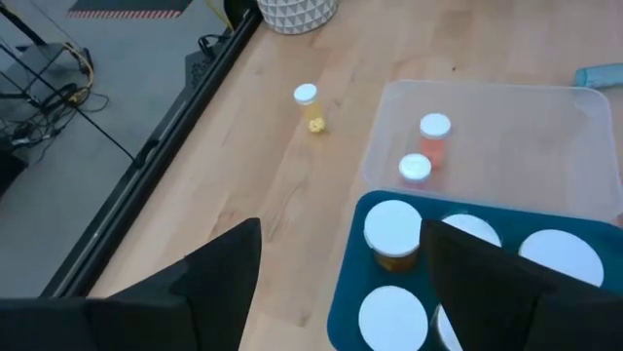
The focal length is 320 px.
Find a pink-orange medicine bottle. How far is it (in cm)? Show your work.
Position in the image: (435, 125)
Edge pixels: (421, 137), (444, 143)
Size in pixels = √((444 − 421)² + (143 − 137)²) = 24 px
Physical size ≈ 2.2 cm
Distance from the camera = focal length × physical size ÷ size in pixels = 320 × 2.2 ÷ 24 = 29.3 cm
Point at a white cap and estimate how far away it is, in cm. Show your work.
Position in the image: (392, 312)
Edge pixels: (358, 318), (426, 318)
Size in pixels = 426 − 358 = 68 px
Physical size ≈ 4.4 cm
Distance from the camera = focal length × physical size ÷ size in pixels = 320 × 4.4 ÷ 68 = 20.7 cm
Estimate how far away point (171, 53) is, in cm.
219.0
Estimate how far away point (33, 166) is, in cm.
192.1
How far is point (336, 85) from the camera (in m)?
0.434
